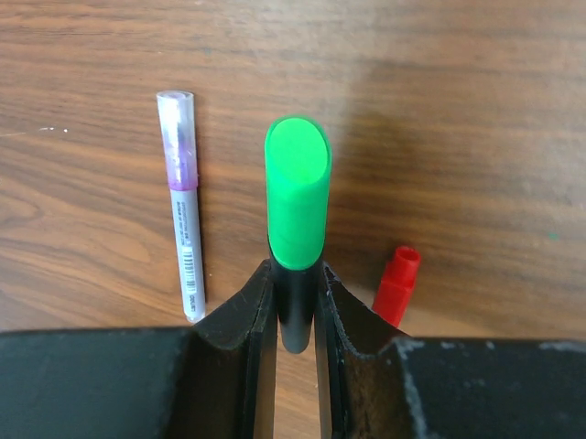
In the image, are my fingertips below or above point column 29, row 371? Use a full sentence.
The fingertips appear above point column 29, row 371 in the image.
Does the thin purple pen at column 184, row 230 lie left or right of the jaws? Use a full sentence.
The side of the gripper that the thin purple pen at column 184, row 230 is on is the left.
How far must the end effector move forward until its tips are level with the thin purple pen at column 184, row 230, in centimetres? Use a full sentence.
The approach-axis offset between the TCP and the thin purple pen at column 184, row 230 is 2.0 cm.
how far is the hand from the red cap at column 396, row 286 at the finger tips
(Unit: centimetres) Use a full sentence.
Measured from the fingertips, the red cap at column 396, row 286 is 4.1 cm away.
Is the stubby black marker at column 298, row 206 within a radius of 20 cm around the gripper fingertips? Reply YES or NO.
YES
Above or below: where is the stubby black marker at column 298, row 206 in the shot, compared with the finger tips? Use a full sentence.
In the shot, the stubby black marker at column 298, row 206 is above the finger tips.
